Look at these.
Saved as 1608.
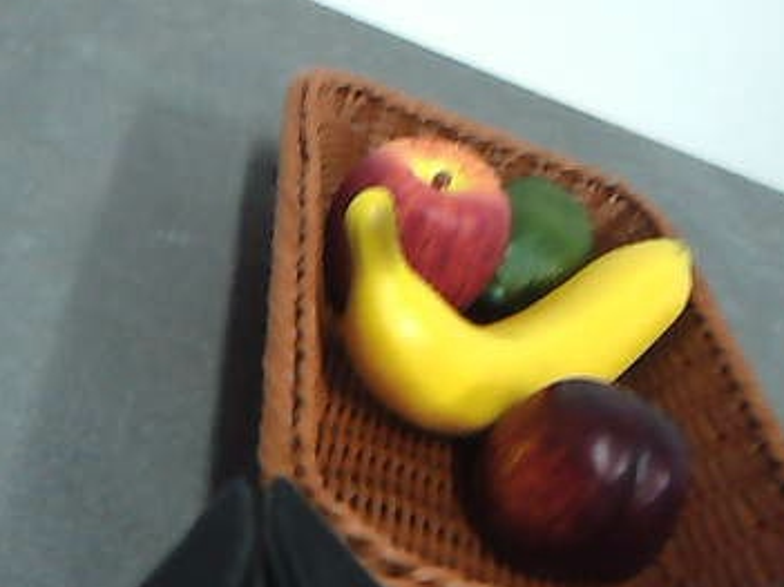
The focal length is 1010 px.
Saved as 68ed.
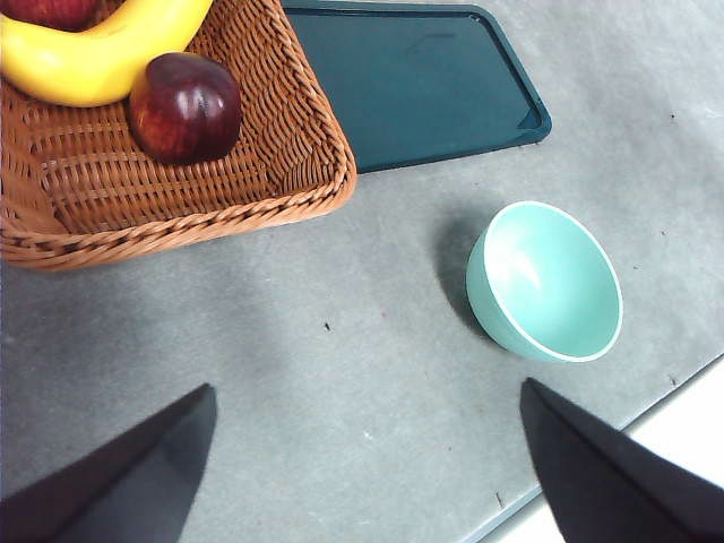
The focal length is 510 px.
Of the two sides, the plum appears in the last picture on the left.
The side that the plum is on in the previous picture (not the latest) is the right.
